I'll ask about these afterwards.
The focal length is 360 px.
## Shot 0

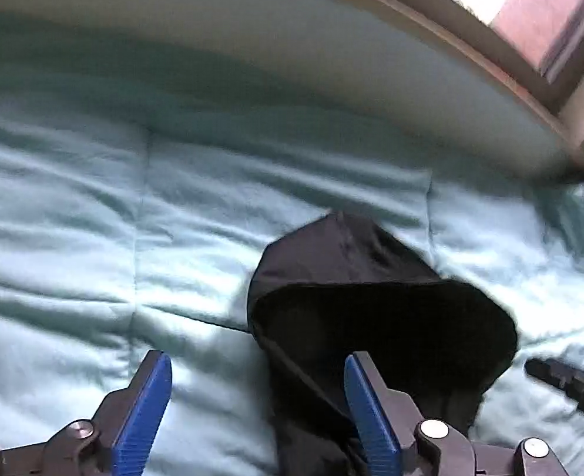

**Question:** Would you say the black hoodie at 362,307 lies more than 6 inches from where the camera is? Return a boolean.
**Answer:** true

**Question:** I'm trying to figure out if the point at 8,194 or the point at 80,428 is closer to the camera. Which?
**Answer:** point at 80,428

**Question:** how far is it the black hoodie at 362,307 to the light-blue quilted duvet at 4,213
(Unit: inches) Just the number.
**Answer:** 12

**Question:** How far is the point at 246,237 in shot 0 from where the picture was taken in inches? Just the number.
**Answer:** 13

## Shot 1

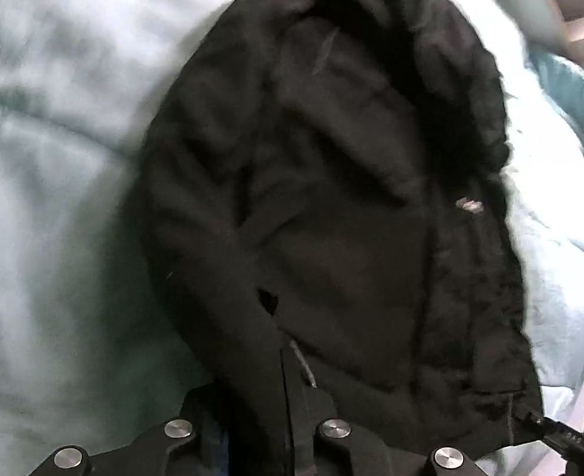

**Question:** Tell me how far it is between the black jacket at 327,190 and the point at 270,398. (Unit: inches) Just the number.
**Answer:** 5

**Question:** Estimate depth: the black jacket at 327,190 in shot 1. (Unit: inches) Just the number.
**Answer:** 8

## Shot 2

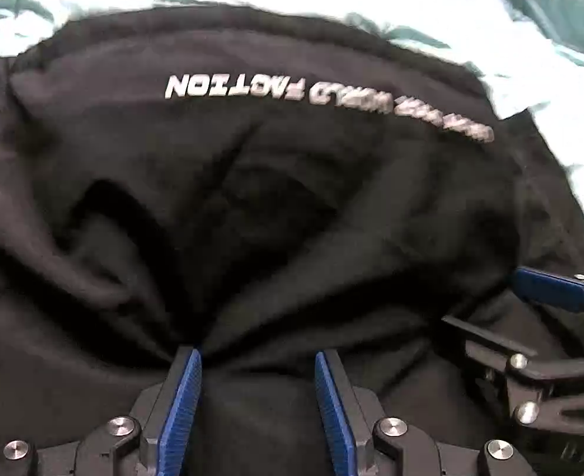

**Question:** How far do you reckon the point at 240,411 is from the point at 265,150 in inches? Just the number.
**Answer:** 4

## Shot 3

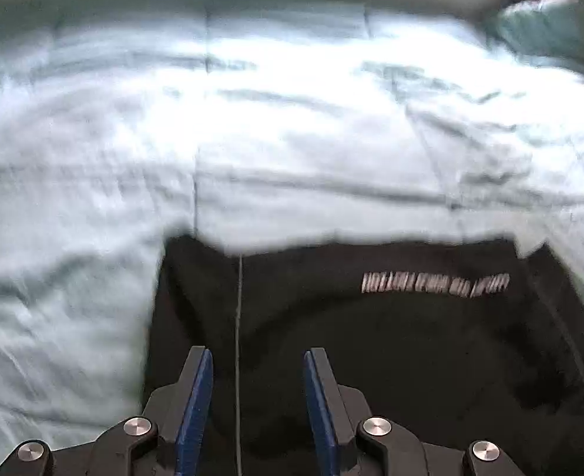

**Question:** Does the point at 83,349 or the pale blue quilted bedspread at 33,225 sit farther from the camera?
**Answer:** pale blue quilted bedspread at 33,225

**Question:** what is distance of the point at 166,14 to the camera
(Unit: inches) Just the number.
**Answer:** 27

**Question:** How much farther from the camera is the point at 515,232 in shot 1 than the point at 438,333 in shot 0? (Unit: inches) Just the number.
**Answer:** 11

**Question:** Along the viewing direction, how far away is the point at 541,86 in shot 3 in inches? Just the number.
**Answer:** 27

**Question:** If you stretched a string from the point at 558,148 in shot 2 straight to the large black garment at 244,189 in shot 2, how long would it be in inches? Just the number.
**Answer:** 18

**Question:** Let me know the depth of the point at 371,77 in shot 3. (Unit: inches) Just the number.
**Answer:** 26

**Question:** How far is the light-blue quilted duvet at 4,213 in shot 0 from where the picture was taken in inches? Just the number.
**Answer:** 9

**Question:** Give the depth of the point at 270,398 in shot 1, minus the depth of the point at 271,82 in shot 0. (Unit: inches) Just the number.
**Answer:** -14

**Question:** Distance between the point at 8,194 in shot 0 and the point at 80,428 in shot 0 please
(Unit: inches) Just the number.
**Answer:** 11

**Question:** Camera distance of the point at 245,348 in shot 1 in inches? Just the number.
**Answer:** 4

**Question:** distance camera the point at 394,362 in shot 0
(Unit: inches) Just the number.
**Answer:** 11

